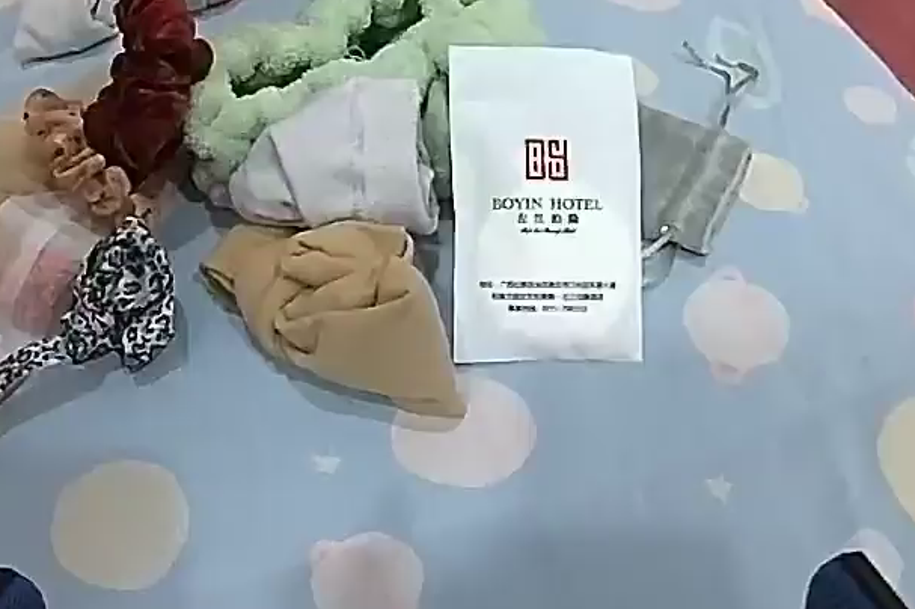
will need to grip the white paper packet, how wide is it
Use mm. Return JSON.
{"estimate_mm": 68}
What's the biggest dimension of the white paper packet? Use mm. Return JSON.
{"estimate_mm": 112}
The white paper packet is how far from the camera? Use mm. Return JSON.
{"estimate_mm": 321}
